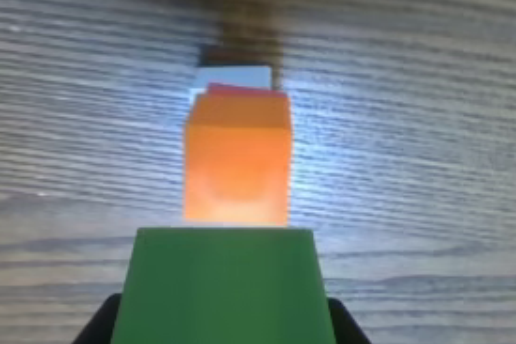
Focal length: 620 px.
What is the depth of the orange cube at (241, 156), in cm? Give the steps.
Actual size: about 2.8 cm
Opposite edges: (184, 155), (289, 158)
Apparent size = sqrt((289 - 184)^2 + (158 - 155)^2) = 105 px
Depth = focal length * actual size / apparent size = 620 * 2.8 / 105 = 16.5 cm
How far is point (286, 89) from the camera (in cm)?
22.0
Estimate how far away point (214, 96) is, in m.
0.171
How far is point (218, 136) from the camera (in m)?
0.160
